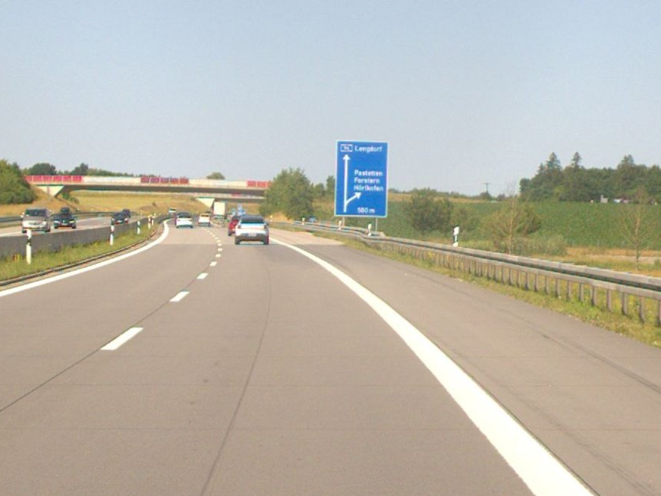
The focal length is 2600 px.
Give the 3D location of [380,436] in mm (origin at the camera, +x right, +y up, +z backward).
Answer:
(352, -1307, -18185)

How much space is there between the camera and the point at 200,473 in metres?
15.5

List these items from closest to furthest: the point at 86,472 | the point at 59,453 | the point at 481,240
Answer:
the point at 86,472, the point at 59,453, the point at 481,240

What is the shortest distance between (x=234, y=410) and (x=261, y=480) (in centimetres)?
523

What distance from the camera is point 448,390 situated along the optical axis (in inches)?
905

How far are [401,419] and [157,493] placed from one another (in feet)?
16.9

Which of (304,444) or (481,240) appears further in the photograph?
(481,240)

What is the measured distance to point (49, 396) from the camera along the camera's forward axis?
21949mm

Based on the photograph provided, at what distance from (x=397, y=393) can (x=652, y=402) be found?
229 centimetres

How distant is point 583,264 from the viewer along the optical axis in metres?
48.6

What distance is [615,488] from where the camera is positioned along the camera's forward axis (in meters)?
14.7

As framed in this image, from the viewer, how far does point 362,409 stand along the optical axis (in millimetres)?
20260

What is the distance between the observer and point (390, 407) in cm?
2077

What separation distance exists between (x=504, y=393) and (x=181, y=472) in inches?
290

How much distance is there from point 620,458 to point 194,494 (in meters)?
3.53

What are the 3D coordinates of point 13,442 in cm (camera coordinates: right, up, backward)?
(-211, -129, -1732)

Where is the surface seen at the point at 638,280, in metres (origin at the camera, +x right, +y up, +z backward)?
(4.79, -0.51, -40.41)

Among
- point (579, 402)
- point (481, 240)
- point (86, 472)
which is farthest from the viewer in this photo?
point (481, 240)

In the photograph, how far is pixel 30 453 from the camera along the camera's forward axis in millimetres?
16701

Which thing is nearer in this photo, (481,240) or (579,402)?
(579,402)

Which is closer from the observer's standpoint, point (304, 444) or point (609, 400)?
point (304, 444)

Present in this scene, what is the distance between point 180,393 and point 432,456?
5.84 meters

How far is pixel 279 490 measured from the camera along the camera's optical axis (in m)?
14.5
